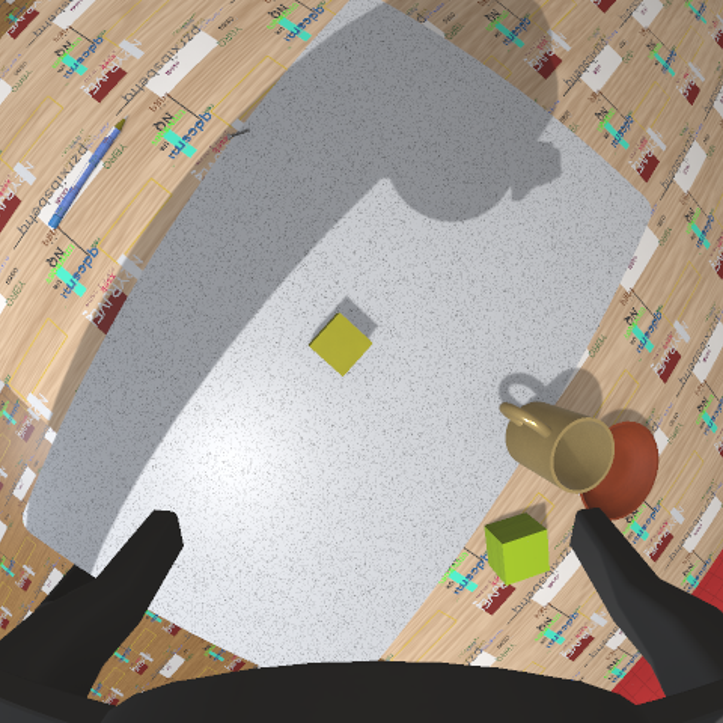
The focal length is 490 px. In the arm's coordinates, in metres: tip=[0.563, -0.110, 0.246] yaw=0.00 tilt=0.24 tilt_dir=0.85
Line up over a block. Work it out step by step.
Block: pixel (341, 344)
Going straight down, the gripper lands at: (315, 381)
Error right in the picture: about 0.019 m
Error up in the picture: about 0.034 m
Picture right, in the arm's axes = (cos(yaw), sin(yaw)) = (cos(0.00), sin(0.00)) = (1.000, 0.000)
Picture up, in the arm's axes = (-sin(yaw), cos(yaw)) = (0.000, 1.000)
Move = error right * picture right + error up * picture up = 0.019 * (1.000, 0.000) + 0.034 * (0.000, 1.000) = (0.019, 0.034) m
Goal = tip + move = (0.563, -0.110) + (0.019, 0.034) = (0.582, -0.076) m
Distance to move = sqrt(0.019^2 + 0.034^2) = 0.039 m
Lined up before moving (within 0.02 m)? 0.039 >= 0.02, so no
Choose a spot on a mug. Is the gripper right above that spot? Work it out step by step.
Mug: pixel (573, 452)
Going straight down, the gripper lands at: (315, 381)
Error right in the picture: about 0.240 m
Error up in the picture: about -0.072 m
Picture right, in the arm's axes = (cos(yaw), sin(yaw)) = (cos(0.00), sin(0.00)) = (1.000, 0.000)
Picture up, in the arm's axes = (-sin(yaw), cos(yaw)) = (0.000, 1.000)
Move = error right * picture right + error up * picture up = 0.240 * (1.000, 0.000) + (-0.072) * (0.000, 1.000) = (0.240, -0.072) m
Goal = tip + move = (0.563, -0.110) + (0.240, -0.072) = (0.803, -0.182) m
Distance to move = sqrt(0.240^2 + (-0.072)^2) = 0.251 m
Lined up (within 0.02 m)? 0.251 >= 0.02, so no
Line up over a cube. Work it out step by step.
Cube: pixel (517, 549)
Going straight down, the gripper lands at: (315, 381)
Error right in the picture: about 0.179 m
Error up in the picture: about -0.158 m
Picture right, in the arm's axes = (cos(yaw), sin(yaw)) = (cos(0.00), sin(0.00)) = (1.000, 0.000)
Picture up, in the arm's axes = (-sin(yaw), cos(yaw)) = (0.000, 1.000)
Move = error right * picture right + error up * picture up = 0.179 * (1.000, 0.000) + (-0.158) * (0.000, 1.000) = (0.179, -0.158) m
Goal = tip + move = (0.563, -0.110) + (0.179, -0.158) = (0.742, -0.268) m
Distance to move = sqrt(0.179^2 + (-0.158)^2) = 0.239 m
Lined up before moving (within 0.02 m)? 0.239 >= 0.02, so no
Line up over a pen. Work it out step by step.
Pen: pixel (85, 173)
Going straight down, the gripper lands at: (315, 381)
Error right in the picture: about -0.215 m
Error up in the picture: about 0.195 m
Picture right, in the arm's axes = (cos(yaw), sin(yaw)) = (cos(0.00), sin(0.00)) = (1.000, 0.000)
Picture up, in the arm's axes = (-sin(yaw), cos(yaw)) = (0.000, 1.000)
Move = error right * picture right + error up * picture up = -0.215 * (1.000, 0.000) + 0.195 * (0.000, 1.000) = (-0.215, 0.195) m
Goal = tip + move = (0.563, -0.110) + (-0.215, 0.195) = (0.348, 0.085) m
Distance to move = sqrt((-0.215)^2 + 0.195^2) = 0.290 m
Lined up before moving (within 0.02 m)? 0.290 >= 0.02, so no
